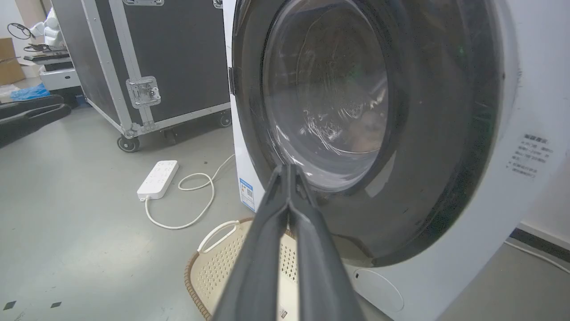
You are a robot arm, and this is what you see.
Q1. Next, the distance between pixel x=72, y=136 and the black wheeled flight case at x=177, y=53. Measure in millimetres.
A1. approx 981 mm

Q2. Next, the distance between pixel x=439, y=298 and pixel x=126, y=211. Measure in millimetres.
A2. approx 957 mm

Q3. Next, the distance between pixel x=136, y=158 and pixel x=309, y=34. Measure in millimetres.
A3. approx 1097 mm

Q4. Next, the distance between pixel x=154, y=31 and pixel x=161, y=269. Measure in millimetres.
A4. approx 919 mm

Q5. Camera distance of pixel x=439, y=298, in millimetres?
A5. Close to 371 mm.

Q6. From this vantage point, how far off is pixel x=126, y=211, in millimetres?
A6. Around 790 mm.

